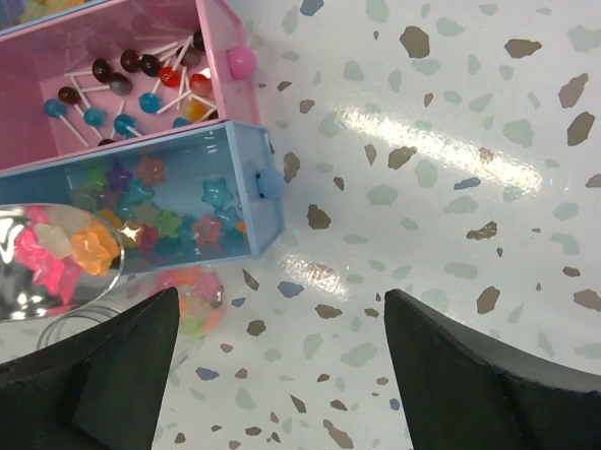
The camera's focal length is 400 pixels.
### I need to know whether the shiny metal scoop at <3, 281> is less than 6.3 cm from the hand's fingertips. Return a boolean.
False

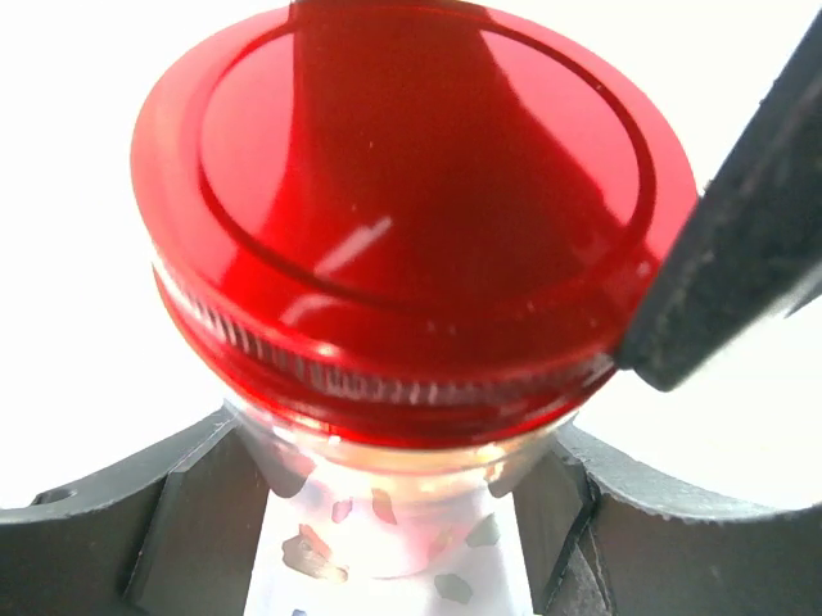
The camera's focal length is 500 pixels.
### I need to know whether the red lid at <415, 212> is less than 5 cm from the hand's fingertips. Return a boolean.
False

